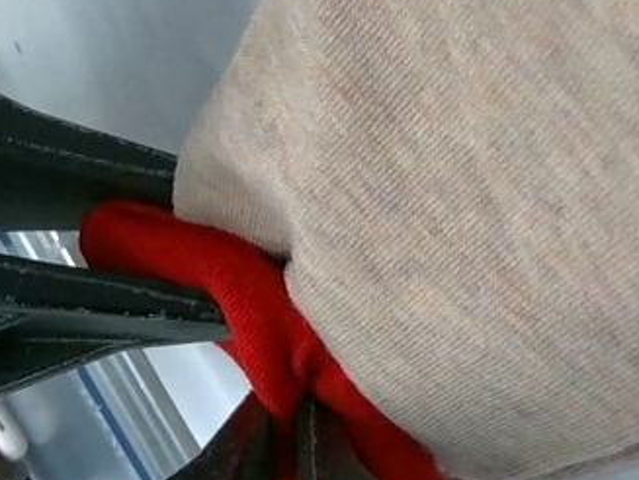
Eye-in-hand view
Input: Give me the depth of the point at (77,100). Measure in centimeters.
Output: About 21.3 centimeters from the camera.
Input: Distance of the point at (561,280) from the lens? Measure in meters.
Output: Its depth is about 0.093 meters.
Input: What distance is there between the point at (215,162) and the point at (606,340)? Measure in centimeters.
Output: Looks like 6.4 centimeters.
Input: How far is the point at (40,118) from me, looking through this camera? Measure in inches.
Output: Looks like 5.0 inches.
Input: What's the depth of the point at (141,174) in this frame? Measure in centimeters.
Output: I'd say 13.1 centimeters.
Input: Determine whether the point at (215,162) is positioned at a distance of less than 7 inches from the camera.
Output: Yes.
